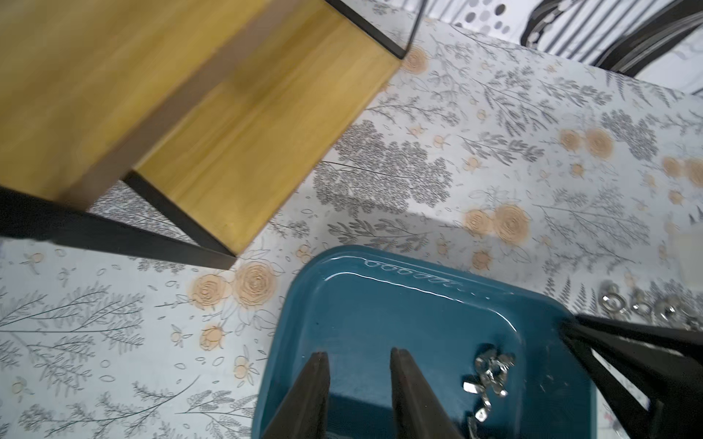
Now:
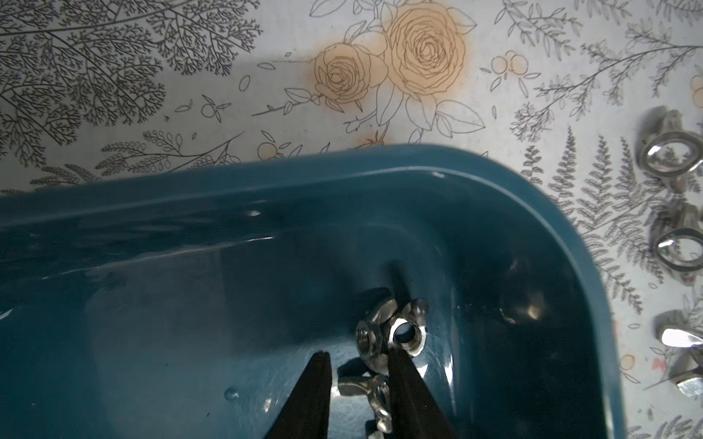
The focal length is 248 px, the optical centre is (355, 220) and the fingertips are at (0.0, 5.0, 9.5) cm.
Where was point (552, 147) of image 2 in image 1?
[560, 281]
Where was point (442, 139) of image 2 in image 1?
[512, 262]
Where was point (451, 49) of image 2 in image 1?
[521, 226]
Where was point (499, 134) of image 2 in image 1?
[537, 268]
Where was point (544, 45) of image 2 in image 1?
[560, 237]
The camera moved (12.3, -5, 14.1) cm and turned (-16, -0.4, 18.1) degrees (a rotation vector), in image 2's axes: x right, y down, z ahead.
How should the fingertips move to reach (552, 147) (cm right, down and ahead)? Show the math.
In image 1: (560, 281)
Lens distortion: small
With the camera's turn undone = (560, 281) rotated by (16, 0.4, -18.1) degrees = (562, 144)
Parallax in x = 562 - 552 = 10 px
Pixels from centre = 562 - 355 = 207 px
Depth = (focal length · move right - pixels from centre · move ahead) / parallax = (248 · 12.3 - 207 · 14.1) / 10 = (3050.4 - 2918.7) / 10 = 131.7 / 10 = 13.2 cm
Right of the camera ≈ 10.6 cm
Down from the camera ≈ -3.7 cm
From the fingertips = (right, down, depth) - fingertips = (10.6, -3.7, 13.2) - (0.0, 5.0, 9.5) = (10.6, -8.7, 3.7) cm
Between the fingers? no
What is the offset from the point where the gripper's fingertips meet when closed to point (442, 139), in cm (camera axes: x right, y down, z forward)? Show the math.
In image 1: (512, 262)
Lens distortion: small
With the camera's turn undone = (512, 262) rotated by (16, 0.4, -18.1) degrees = (512, 141)
Parallax in x = 512 - 442 = 70 px
Pixels from centre = 512 - 355 = 157 px
Depth = (focal length · move right - pixels from centre · move ahead) / parallax = (248 · 12.3 - 157 · 14.1) / 70 = (3050.4 - 2213.7) / 70 = 836.7 / 70 = 12.0 cm
Right of the camera ≈ 4.2 cm
Down from the camera ≈ -3.7 cm
From the fingertips = (right, down, depth) - fingertips = (4.2, -3.7, 12.0) - (0.0, 5.0, 9.5) = (4.2, -8.7, 2.5) cm
Between the fingers? no
